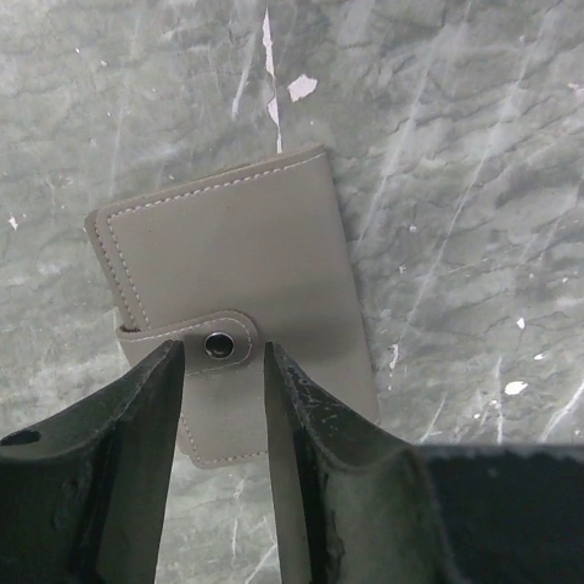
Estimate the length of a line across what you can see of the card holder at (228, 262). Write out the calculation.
Actual size: about 8.5 cm
Opposite edges: (124, 348), (353, 282)
Size in the image = sqrt((353 - 124)^2 + (348 - 282)^2) = 238 px
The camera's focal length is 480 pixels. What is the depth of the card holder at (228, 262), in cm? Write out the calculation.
Depth = focal length * actual size / size in the image = 480 * 8.5 / 238 = 17.1 cm
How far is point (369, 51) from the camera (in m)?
0.143
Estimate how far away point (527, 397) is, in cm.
19.0
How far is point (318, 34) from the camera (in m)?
0.141
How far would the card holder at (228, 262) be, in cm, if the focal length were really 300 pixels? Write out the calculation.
Depth = focal length * actual size / size in the image = 300 * 8.5 / 238 = 10.7 cm
